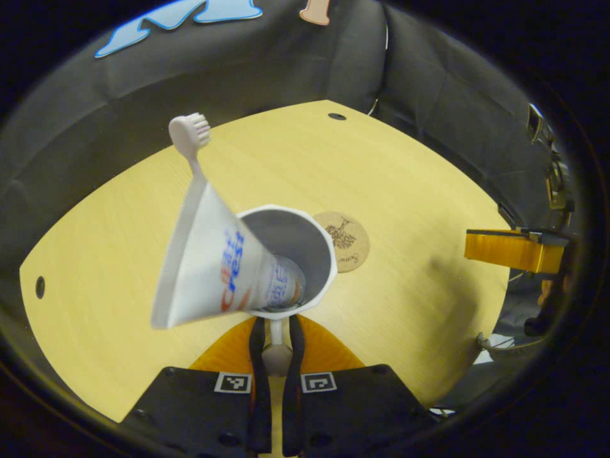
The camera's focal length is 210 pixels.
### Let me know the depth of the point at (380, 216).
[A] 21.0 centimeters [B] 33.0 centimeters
B

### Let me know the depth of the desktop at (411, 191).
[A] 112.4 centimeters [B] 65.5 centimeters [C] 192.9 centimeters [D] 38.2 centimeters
D

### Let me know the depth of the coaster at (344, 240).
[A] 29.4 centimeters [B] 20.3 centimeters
A

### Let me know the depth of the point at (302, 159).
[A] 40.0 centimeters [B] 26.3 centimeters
A

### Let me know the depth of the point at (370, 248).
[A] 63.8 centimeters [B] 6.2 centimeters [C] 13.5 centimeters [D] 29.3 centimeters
D

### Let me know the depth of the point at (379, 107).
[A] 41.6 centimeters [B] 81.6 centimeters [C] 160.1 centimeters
B

